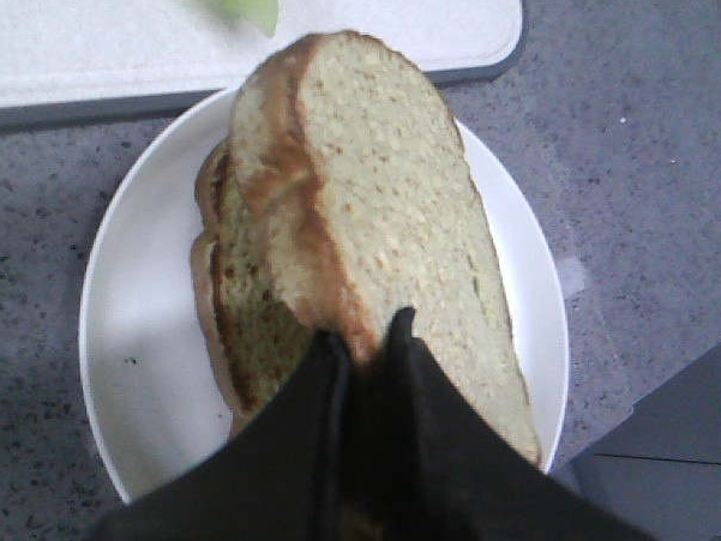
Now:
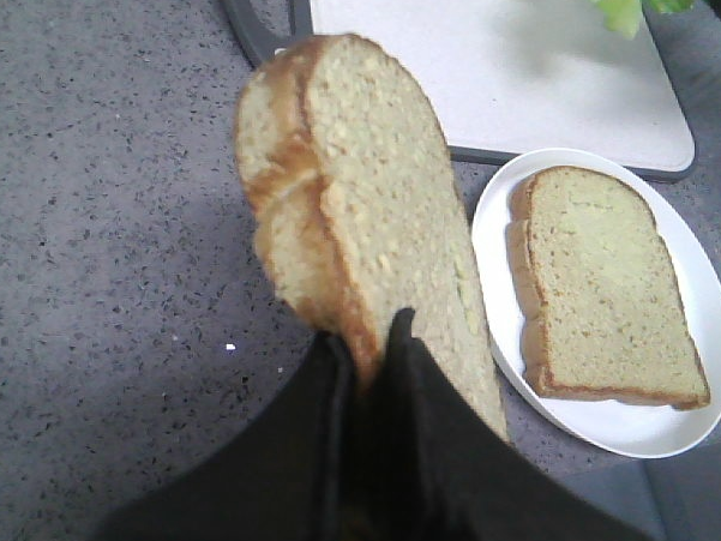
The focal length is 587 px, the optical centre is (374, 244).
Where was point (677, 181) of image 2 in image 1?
[496, 77]
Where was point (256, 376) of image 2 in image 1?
out of view
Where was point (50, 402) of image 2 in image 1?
out of view
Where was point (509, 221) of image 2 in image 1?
[195, 233]
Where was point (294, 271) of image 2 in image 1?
moved
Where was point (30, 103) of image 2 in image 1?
out of view
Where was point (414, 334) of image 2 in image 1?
moved
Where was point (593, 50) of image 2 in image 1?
out of view
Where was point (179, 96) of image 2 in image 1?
out of view
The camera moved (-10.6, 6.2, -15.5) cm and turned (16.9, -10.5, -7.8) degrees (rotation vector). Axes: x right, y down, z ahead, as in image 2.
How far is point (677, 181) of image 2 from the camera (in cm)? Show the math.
Match in image 1: (496, 77)
Lens distortion: small
With the camera's turn undone = (496, 77) rotated by (-16.9, 10.5, 7.8) degrees = (618, 276)
Disparity in y = 276 − 181 = 95 px
Pixels from centre = 276 − 244 = 32 px
Depth = (focal length × move down − pixels from centre × move ahead) ÷ disparity = (587 × 6.2 − 32 × (-15.5)) ÷ 95 = (3639.4 − (-496)) ÷ 95 = 4135.4 ÷ 95 = 43.5 cm
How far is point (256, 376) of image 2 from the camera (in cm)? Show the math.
Match in image 1: out of view, so can't triangulate
Depth ≈ 25.8 cm
